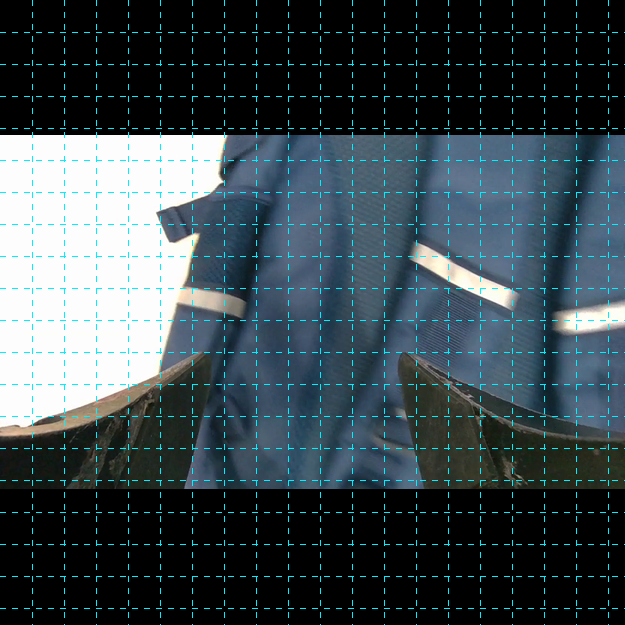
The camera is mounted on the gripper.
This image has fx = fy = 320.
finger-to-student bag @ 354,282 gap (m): 0.057
